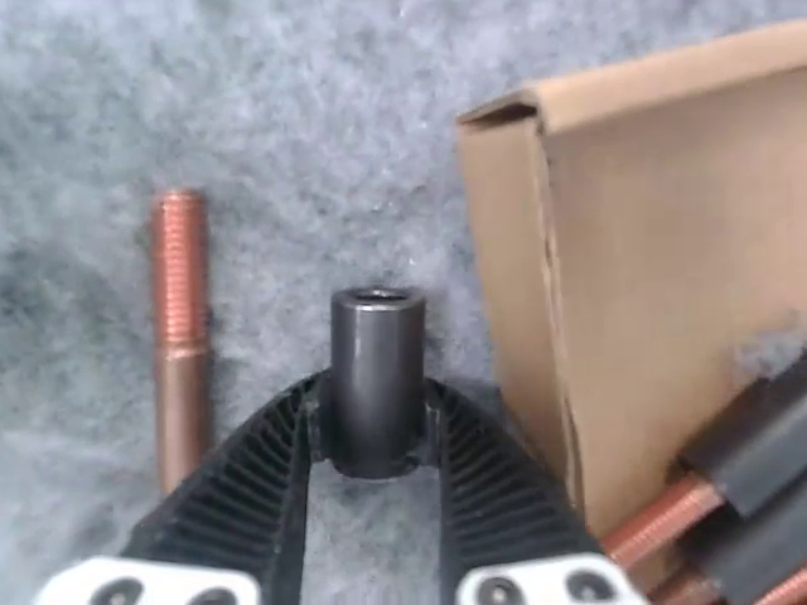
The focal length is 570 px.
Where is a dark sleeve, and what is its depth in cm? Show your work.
Location: (375, 378)
Endpoints: (362, 288), (374, 479)
Size in the image = √((374 - 362)² + (479 - 288)²) = 191 px
Physical size ≈ 4.0 cm
Depth = focal length · physical size / size in the image = 570 · 4.0 / 191 = 11.9 cm
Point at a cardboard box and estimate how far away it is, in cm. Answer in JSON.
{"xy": [605, 252], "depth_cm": 15.0}
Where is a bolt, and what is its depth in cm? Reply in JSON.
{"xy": [180, 342], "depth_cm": 13.1}
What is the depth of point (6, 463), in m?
0.135
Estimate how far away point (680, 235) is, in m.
0.154
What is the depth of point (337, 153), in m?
0.139
